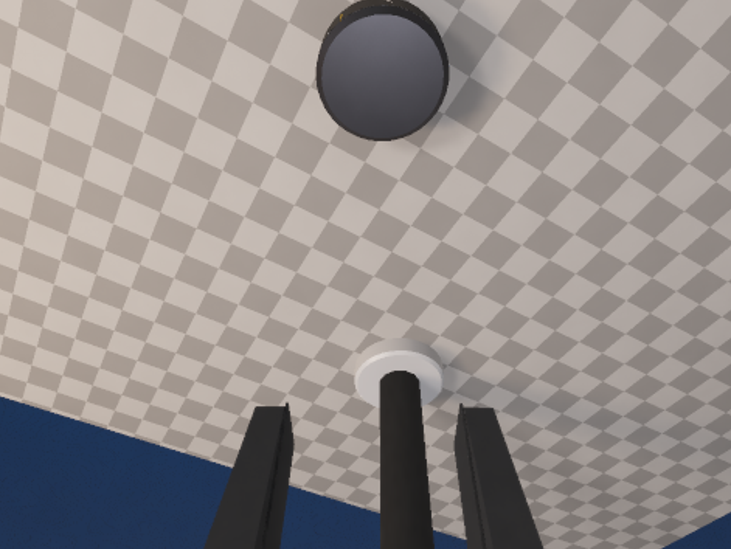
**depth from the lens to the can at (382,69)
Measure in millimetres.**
338mm

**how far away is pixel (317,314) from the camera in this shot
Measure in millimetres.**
510mm

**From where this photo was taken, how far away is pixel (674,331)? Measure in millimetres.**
518mm

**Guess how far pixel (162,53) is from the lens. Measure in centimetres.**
36.8cm

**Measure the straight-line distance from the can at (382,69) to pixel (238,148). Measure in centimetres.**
13.2cm

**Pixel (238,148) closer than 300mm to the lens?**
no

